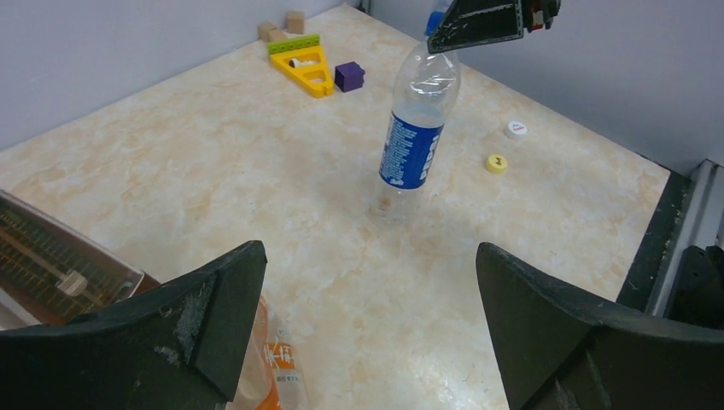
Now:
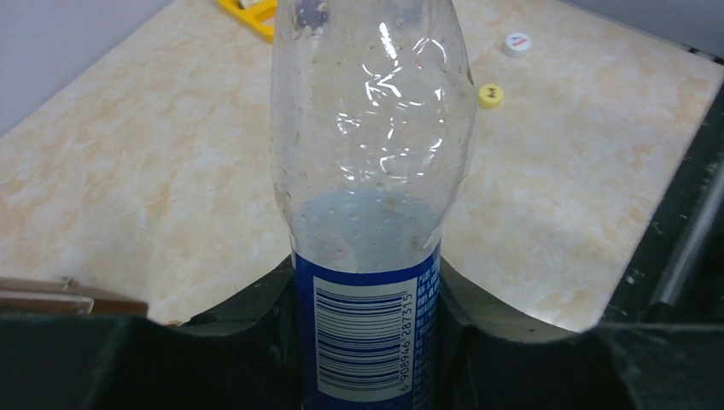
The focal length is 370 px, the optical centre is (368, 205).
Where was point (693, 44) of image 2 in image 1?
[642, 153]
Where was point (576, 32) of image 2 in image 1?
[559, 130]
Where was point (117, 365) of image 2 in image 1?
on the gripper
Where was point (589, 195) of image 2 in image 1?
[578, 249]
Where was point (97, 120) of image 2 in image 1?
[147, 131]
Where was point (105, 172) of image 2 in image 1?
[149, 175]
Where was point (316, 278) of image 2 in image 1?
moved
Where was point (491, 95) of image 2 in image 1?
[498, 162]
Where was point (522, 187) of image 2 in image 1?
[525, 236]
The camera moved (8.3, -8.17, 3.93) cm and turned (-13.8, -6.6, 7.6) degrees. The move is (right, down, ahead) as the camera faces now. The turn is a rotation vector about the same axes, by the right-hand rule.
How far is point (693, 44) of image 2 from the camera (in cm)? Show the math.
Same point in image 1: (642, 153)
Lens distortion: small
Corrected for the turn = (642, 153) rotated by (13.8, 6.6, -7.6) degrees = (725, -1)
Shift in y = -1 - 44 = -45 px
Pixels from centre = -1 - 205 = -206 px
Depth = (focal length * move down - pixels from centre * move ahead) / shift = (370 * (-8.17) - (-206) * 3.93) / (-45) = (-3022.9 - (-809.58)) / (-45) = -2213.32 / (-45) = 49.2 cm
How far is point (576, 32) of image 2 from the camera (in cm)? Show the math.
Same point in image 1: (559, 130)
Lens distortion: small
Corrected for the turn = (559, 130) rotated by (13.8, 6.6, -7.6) degrees = (619, -12)
Shift in y = -12 - 32 = -44 px
Pixels from centre = -12 - 205 = -217 px
Depth = (focal length * move down - pixels from centre * move ahead) / shift = (370 * (-8.17) - (-217) * 3.93) / (-44) = (-3022.9 - (-852.81)) / (-44) = -2170.09 / (-44) = 49.3 cm
